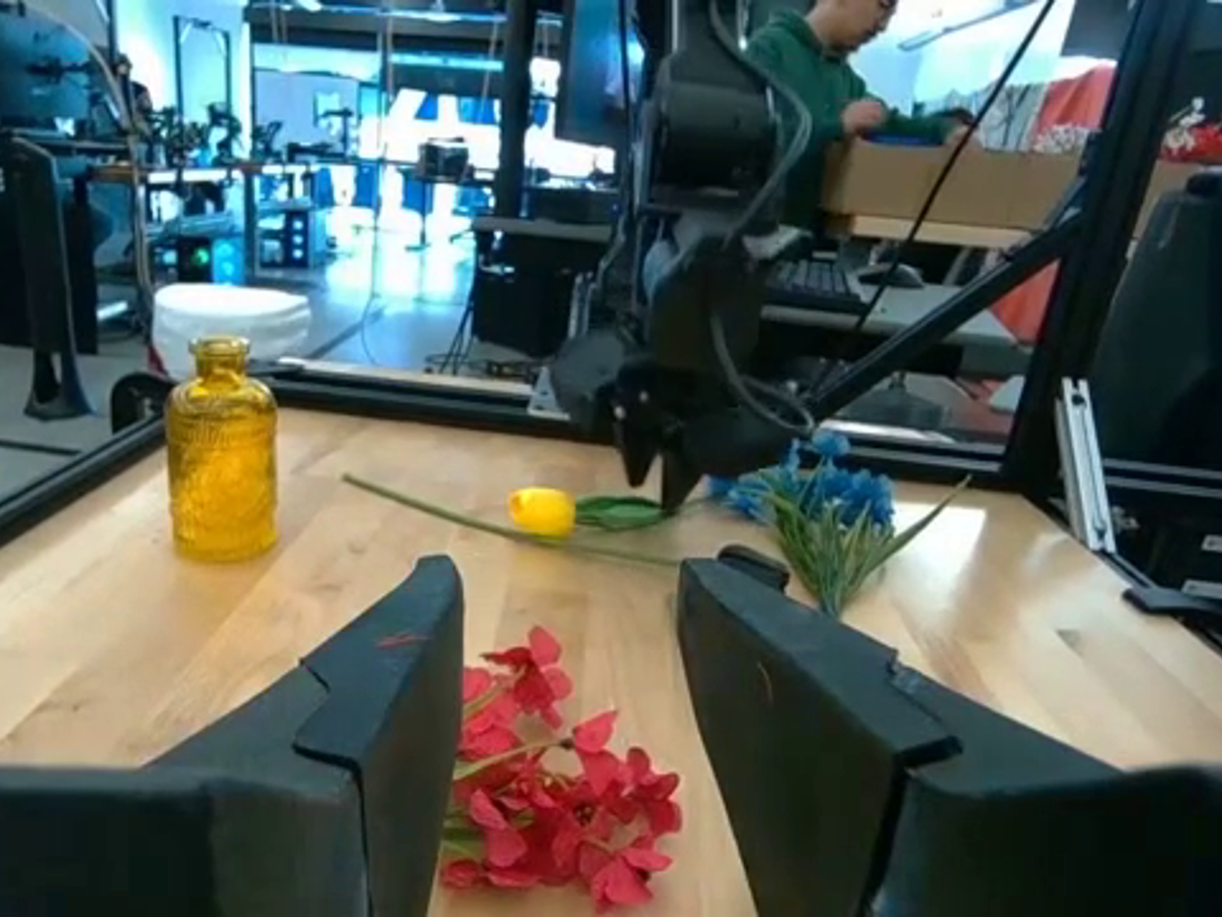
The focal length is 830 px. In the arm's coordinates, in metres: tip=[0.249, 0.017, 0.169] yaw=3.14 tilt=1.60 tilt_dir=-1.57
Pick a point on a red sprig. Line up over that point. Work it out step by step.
Red sprig: at (558, 790)
Where the gripper would land: below the picture
Offset right in the picture ≈ 0.020 m
Offset up in the picture ≈ 0.138 m
Picture right, in the arm's axes = (cos(yaw), sin(yaw)) = (cos(3.14), sin(3.14)) = (-1.000, 0.002)
Picture up, in the arm's axes = (-sin(yaw), cos(yaw)) = (-0.002, -1.000)
Move = offset right · picture right + offset up · picture up = 0.020 · (-1.000, 0.002) + 0.138 · (-0.002, -1.000) = (-0.020, -0.138) m
New position = tip + move = (0.249, 0.017) + (-0.020, -0.138) = (0.229, -0.121) m
Length of the move = √((-0.020)² + (-0.138)²) = 0.139 m
Lined up before the move (within 0.02 m)? 0.139 ≥ 0.02, so no
